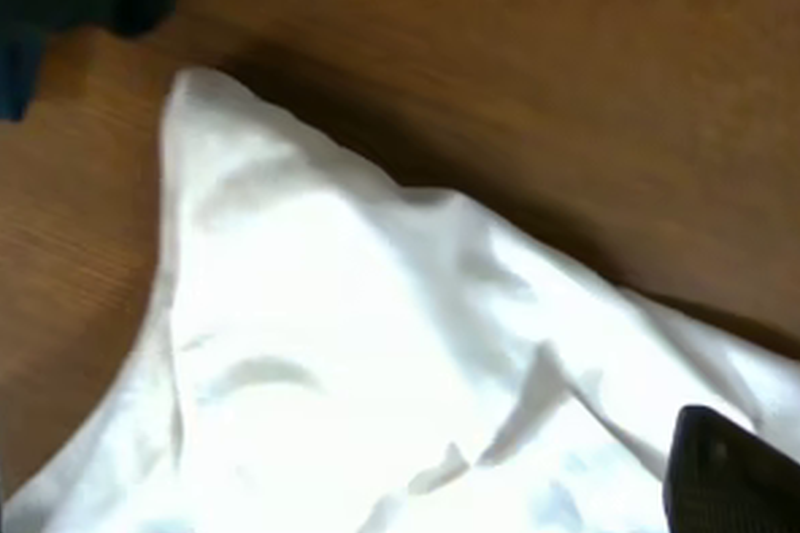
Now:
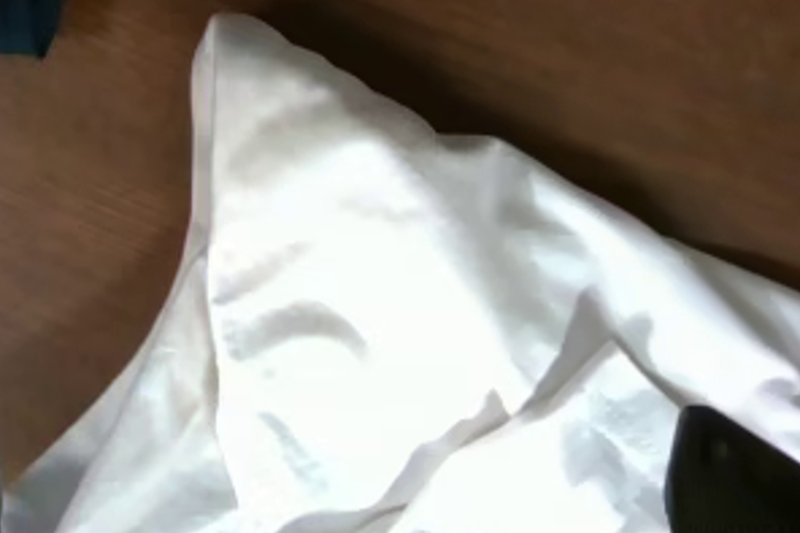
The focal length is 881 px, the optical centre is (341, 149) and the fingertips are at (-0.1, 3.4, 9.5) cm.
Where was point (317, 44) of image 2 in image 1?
[283, 99]
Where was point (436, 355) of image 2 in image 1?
[396, 398]
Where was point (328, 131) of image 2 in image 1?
[291, 184]
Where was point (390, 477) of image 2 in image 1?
[353, 528]
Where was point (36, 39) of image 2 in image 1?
[12, 103]
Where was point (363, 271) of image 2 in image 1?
[326, 319]
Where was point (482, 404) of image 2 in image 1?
[443, 456]
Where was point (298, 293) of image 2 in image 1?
[261, 342]
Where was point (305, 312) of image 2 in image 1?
[270, 360]
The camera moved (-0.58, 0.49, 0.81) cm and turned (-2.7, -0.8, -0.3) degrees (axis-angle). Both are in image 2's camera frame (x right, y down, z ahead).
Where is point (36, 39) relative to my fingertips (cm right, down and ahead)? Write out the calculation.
Match in image 1: (12, 103)
Lens distortion: small
Without the rotation = (12, 103) rotated by (2.7, 0.8, 0.3) degrees = (25, 60)
Disparity in y = 60 - 39 = 21 px
Pixels from centre = 60 - 149 = -89 px
Depth = (focal length · move down - pixels from centre · move ahead) / disparity = (881 · 0.49 - (-89) · 0.81) / 21 = (431.69 - (-72.09)) / 21 = 503.78 / 21 = 24.0 cm
Right of the camera = (x - centre x) · depth / focal length = (36 - 341) · 24.0 / 881 = -8.3 cm
Down from the camera = (y - centre y) · depth / focal length = (39 - 149) · 24.0 / 881 = -3.0 cm
From the fingertips = (right, down, depth) - fingertips = (-8.3, -3.0, 24.0) - (-0.1, 3.4, 9.5) = (-8.2, -6.4, 14.5) cm
Is that point where the fingertips would close? no
